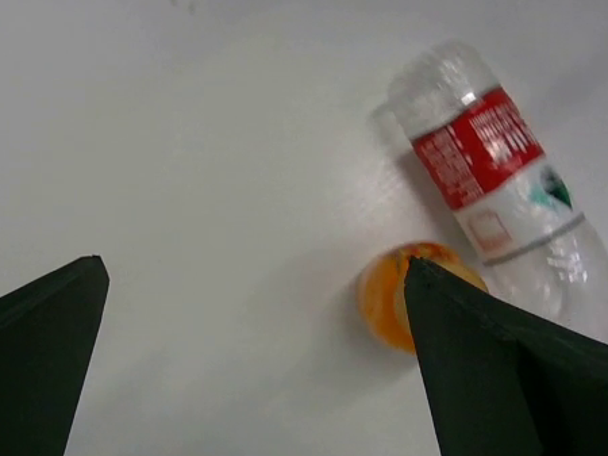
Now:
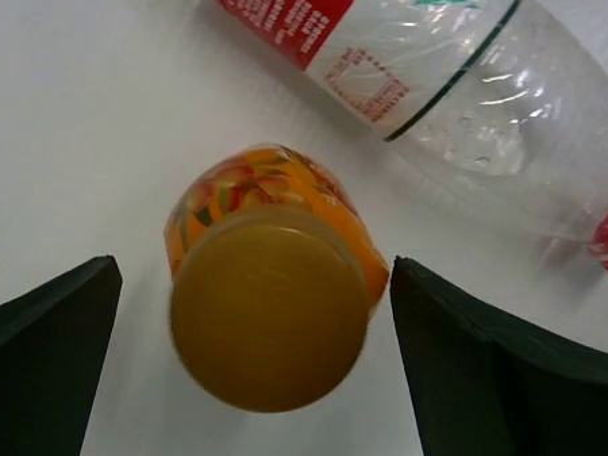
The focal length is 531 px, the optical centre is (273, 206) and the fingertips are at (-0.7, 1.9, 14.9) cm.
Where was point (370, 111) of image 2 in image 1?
[485, 244]
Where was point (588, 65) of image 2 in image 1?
out of view
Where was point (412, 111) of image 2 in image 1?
[508, 253]
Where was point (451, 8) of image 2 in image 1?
[546, 209]
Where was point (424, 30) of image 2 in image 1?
[529, 215]
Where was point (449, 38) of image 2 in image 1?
[541, 224]
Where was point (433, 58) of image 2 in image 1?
[529, 230]
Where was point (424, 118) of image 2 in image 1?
[512, 260]
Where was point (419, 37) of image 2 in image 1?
[526, 217]
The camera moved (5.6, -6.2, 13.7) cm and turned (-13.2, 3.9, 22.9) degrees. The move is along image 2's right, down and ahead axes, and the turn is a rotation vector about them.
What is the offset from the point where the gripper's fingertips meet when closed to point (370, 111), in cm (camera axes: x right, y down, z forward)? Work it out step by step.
Match in image 1: (485, 244)
Lens distortion: small
With the camera's turn undone = (485, 244) rotated by (13.2, -3.9, -22.9) degrees = (424, 45)
Shift in y = 45 − 111 = -66 px
Pixels from centre = 45 − 206 = -161 px
Depth = (focal length × move down − pixels from centre × move ahead) / shift = (531 × (-6.2) − (-161) × 13.7) / (-66) = (-3292.2 − (-2205.7)) / (-66) = -1086.5 / (-66) = 16.5 cm
Right of the camera = (x − centre x) × depth / focal length = (370 − 273) × 16.5 / 531 = 3.0 cm
Down from the camera = (y − centre y) × depth / focal length = (111 − 206) × 16.5 / 531 = -3.0 cm
Offset = (right, down, depth) − fingertips = (3.0, -3.0, 16.5) − (-0.7, 1.9, 14.9) = (3.7, -4.9, 1.6) cm
Between the fingers? no
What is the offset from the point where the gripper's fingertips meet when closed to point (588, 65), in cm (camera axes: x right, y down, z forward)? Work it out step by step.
Match in image 1: out of view, so can't triangulate
Estimated depth ≈ 16.0 cm
Right of the camera = (x − centre x) × depth / focal length = (588 − 273) × 16.0 / 531 = 9.5 cm
Down from the camera = (y − centre y) × depth / focal length = (65 − 206) × 16.0 / 531 = -4.2 cm
Offset = (right, down, depth) − fingertips = (9.5, -4.2, 16.0) − (-0.7, 1.9, 14.9) = (10.2, -6.1, 1.1) cm
Between the fingers? no
